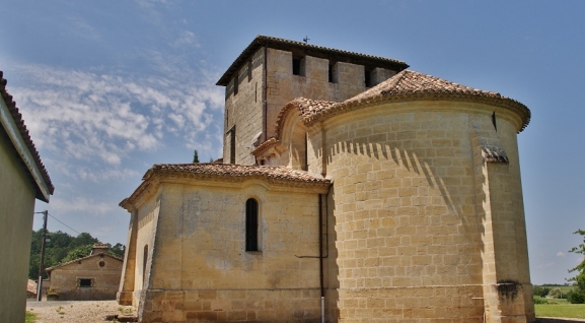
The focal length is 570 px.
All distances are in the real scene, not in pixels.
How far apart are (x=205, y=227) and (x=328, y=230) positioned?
396cm

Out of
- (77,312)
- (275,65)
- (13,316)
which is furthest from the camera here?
(275,65)

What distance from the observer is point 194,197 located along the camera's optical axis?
17.4 metres

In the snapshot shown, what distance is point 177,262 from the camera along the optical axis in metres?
16.7

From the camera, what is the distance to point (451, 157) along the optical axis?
654 inches

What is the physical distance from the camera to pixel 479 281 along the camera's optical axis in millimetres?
15886

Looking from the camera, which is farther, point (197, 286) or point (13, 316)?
point (197, 286)

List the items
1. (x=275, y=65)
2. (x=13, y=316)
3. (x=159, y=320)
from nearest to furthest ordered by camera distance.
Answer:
(x=13, y=316), (x=159, y=320), (x=275, y=65)

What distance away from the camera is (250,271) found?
57.7 feet

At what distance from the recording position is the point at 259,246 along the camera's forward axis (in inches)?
709

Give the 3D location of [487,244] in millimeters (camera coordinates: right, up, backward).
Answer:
(5393, -2288, -15826)

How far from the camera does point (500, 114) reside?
57.6ft

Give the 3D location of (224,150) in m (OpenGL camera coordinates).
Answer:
(-3.82, 0.61, -32.50)

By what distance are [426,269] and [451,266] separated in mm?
700

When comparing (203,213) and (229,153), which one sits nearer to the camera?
(203,213)

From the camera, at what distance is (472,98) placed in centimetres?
1691

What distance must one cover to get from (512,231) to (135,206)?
13.4m

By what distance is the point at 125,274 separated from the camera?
22.0 meters

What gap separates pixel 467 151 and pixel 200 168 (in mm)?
8042

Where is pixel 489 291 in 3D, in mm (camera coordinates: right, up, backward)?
(5330, -3500, -15511)

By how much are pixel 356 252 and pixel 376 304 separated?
1626 millimetres

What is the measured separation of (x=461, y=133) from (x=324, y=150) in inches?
179

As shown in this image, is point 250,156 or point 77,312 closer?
point 77,312
